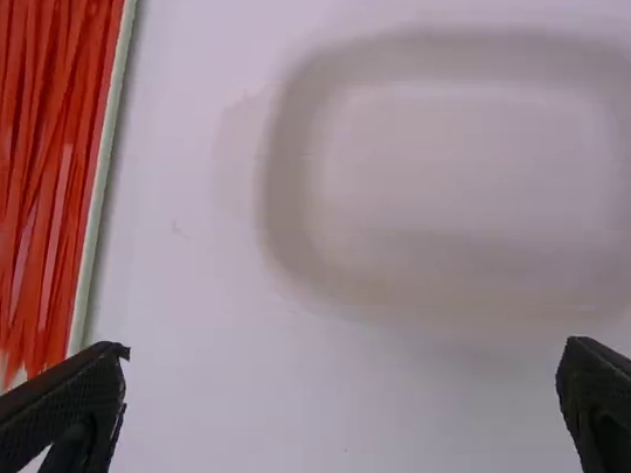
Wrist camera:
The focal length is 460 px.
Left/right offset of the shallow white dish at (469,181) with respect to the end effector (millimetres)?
65 to the right

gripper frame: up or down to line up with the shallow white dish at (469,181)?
down

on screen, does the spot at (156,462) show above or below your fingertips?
below

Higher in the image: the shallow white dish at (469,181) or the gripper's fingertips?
the shallow white dish at (469,181)

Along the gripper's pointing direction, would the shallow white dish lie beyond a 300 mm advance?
no

